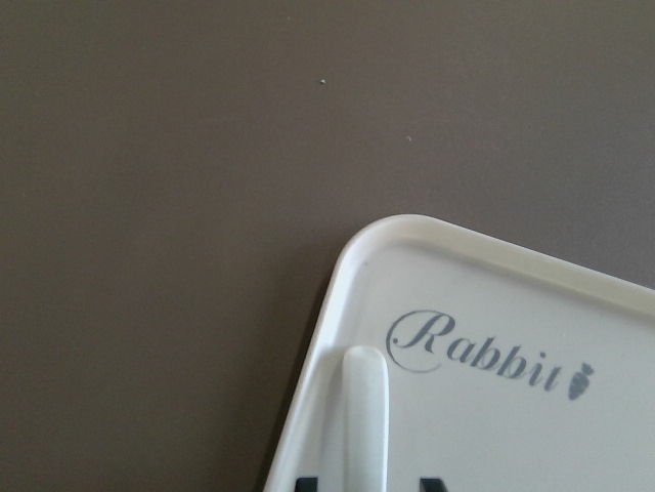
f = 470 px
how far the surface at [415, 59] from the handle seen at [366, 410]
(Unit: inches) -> Just about 7.0 inches.
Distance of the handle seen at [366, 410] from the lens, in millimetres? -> Close to 174 millimetres.
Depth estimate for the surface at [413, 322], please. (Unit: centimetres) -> 19.7 centimetres from the camera.
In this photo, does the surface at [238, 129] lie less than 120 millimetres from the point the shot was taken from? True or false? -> False
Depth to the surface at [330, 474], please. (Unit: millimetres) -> 175 millimetres or so.
